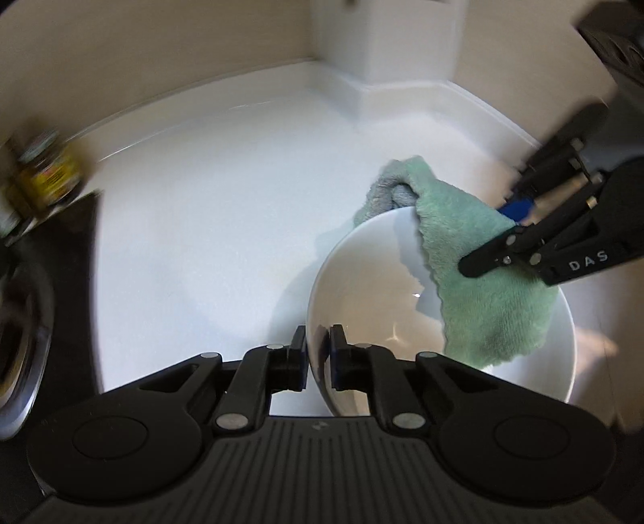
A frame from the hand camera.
**Question:** what is distance of pixel (149, 392) to the camera
**Answer:** 0.064 m.

**Question:** Can you tell if pixel (197, 151) is more than 0.2 m away from the camera?
**Answer:** Yes.

**Question:** Let me know the depth of pixel (406, 259).
**Answer:** 0.204 m.

**Question:** What is the true 3D distance from pixel (149, 392) to pixel (264, 298)?
**Answer:** 0.166 m.

**Question:** I'm trying to tell which is farther from the camera, pixel (264, 298) or pixel (220, 55).
**Answer:** Pixel (220, 55).

